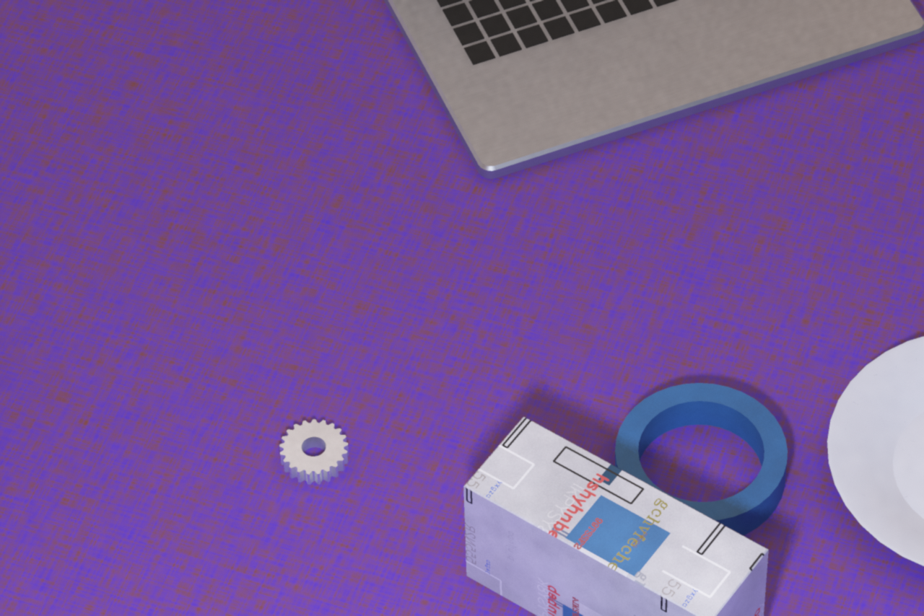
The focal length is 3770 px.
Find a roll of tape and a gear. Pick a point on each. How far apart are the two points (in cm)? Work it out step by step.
Roll of tape: pixel (723, 415), depth: about 230.5 cm
Gear: pixel (317, 464), depth: about 229.2 cm
Gap in the image plane: about 24.9 cm
Depth gap = 230.5 - 229.2 = 1.3 cm
Total distance = sqrt(gap in the image plane^2 + depth gap^2) = sqrt(24.9^2 + 1.3^2) = 24.9 cm
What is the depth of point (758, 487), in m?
2.26
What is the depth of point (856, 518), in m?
2.25
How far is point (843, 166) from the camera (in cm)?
244.7
